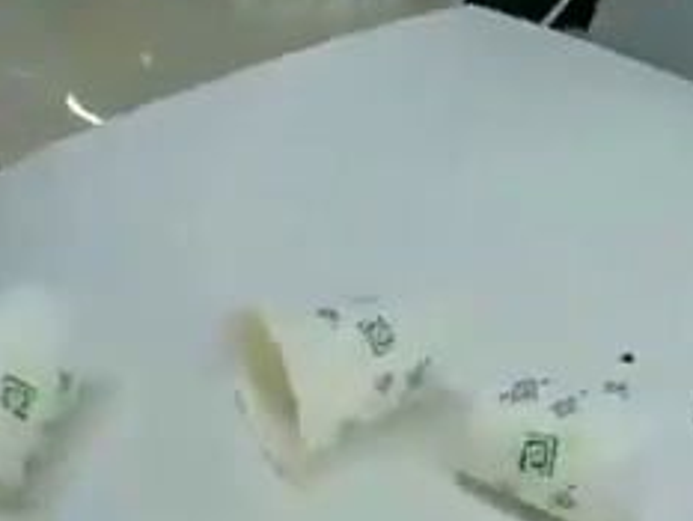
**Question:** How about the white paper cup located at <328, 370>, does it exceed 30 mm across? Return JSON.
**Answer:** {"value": true}

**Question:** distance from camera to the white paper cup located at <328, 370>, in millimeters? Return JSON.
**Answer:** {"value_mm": 246}

